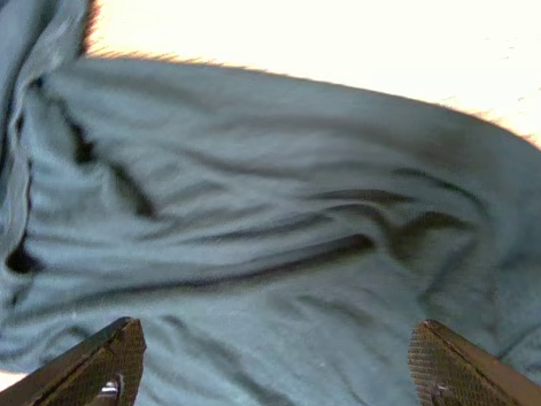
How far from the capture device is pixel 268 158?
0.667 feet

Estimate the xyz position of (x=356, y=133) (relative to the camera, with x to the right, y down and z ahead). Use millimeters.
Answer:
(43, -35, 186)

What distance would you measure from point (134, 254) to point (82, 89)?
0.11 meters

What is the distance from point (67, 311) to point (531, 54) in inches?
12.54

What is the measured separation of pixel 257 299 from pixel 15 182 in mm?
186

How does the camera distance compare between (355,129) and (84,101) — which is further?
(84,101)

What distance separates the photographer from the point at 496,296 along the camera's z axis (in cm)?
18.1

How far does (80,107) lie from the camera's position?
234mm

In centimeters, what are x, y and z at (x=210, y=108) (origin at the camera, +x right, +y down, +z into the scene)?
(-3.3, -5.2, 20.8)

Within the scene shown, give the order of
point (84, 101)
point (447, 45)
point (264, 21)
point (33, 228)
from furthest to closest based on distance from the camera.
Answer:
point (33, 228) → point (84, 101) → point (264, 21) → point (447, 45)

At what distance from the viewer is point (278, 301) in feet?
0.72

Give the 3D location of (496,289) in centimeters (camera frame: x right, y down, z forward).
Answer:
(11.1, 4.2, 18.0)

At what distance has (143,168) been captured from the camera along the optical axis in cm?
23.0

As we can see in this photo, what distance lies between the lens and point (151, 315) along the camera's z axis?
0.823 ft

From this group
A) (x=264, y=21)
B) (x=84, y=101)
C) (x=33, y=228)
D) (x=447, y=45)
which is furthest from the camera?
(x=33, y=228)

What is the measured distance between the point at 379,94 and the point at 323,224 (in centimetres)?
7.2

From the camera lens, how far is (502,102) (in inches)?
6.41

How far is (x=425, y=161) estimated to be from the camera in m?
0.18

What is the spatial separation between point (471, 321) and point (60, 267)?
0.875 ft

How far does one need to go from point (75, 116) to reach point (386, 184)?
0.20 meters

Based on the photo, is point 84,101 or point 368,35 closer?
point 368,35

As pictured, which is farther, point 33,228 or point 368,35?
point 33,228

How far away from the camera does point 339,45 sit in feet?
0.59
